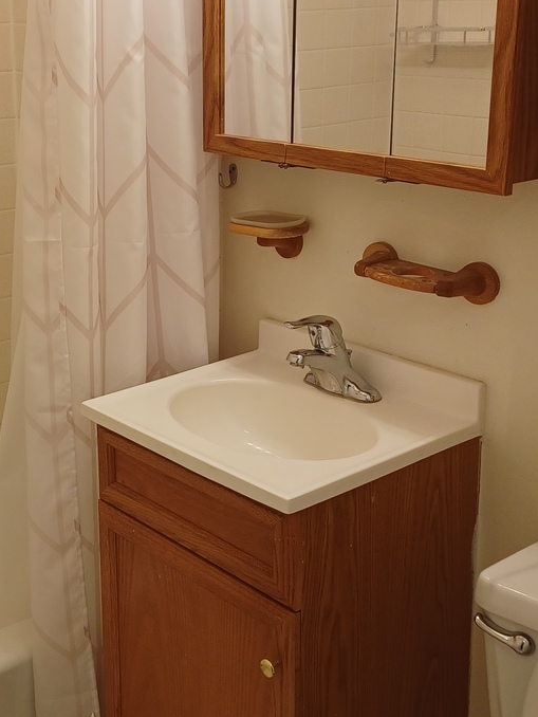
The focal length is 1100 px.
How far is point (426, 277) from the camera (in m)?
1.72
